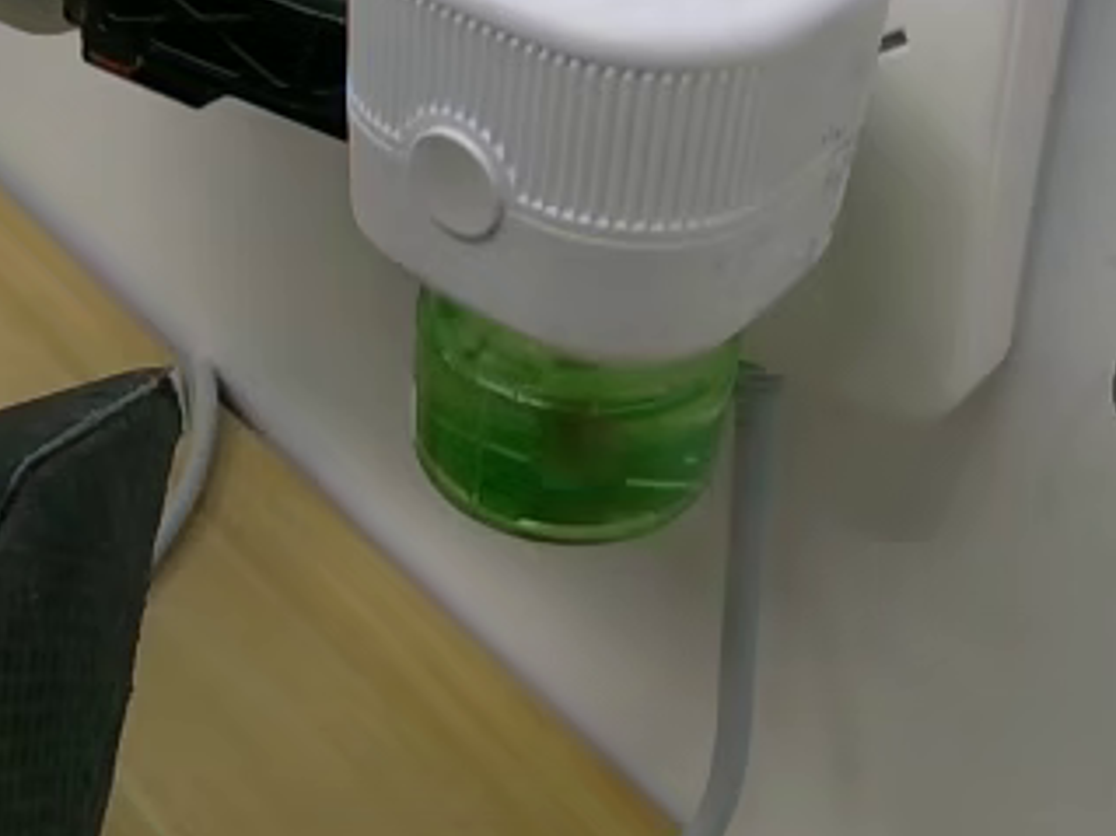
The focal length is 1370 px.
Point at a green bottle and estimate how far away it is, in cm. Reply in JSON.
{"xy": [554, 445], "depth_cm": 18.0}
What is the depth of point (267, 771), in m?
0.346
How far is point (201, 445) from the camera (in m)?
0.434
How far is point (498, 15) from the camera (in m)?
0.141
